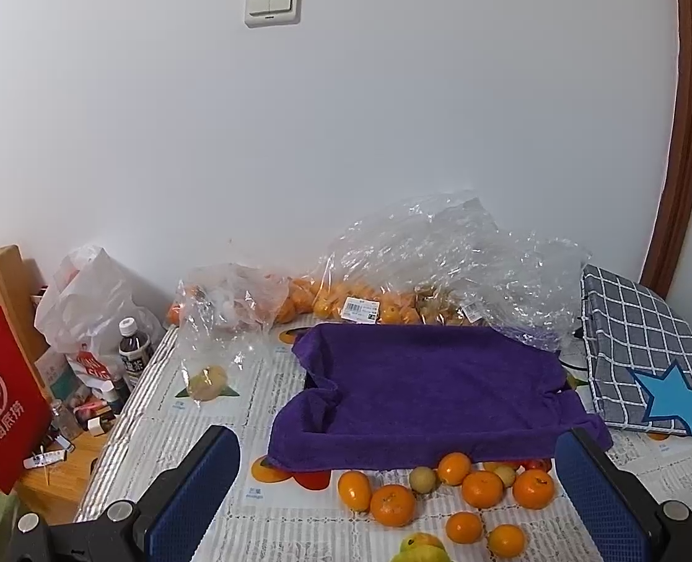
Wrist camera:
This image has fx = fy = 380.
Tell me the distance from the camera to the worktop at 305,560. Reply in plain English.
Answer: Looking through the camera, the worktop at 305,560 is about 0.265 metres away.
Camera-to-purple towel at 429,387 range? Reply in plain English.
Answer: From where the picture was taken, the purple towel at 429,387 is about 0.464 metres away.
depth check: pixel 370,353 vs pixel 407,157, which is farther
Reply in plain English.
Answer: Between pixel 370,353 and pixel 407,157, the greater distance from the camera belongs to pixel 407,157.
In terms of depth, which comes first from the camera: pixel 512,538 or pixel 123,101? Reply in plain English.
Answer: Between pixel 123,101 and pixel 512,538, the nearer to the camera turns out to be pixel 512,538.
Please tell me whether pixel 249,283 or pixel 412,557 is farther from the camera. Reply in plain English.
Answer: Comparing pixel 249,283 with pixel 412,557, the object at greater depth is pixel 249,283.
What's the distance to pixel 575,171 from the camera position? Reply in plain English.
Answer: From where the picture was taken, pixel 575,171 is about 0.599 metres away.
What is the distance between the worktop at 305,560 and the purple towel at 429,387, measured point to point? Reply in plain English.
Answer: As the crow flies, the worktop at 305,560 to the purple towel at 429,387 is 0.269 metres.
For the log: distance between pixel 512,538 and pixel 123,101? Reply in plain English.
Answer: The direct distance between pixel 512,538 and pixel 123,101 works out to 0.844 metres.
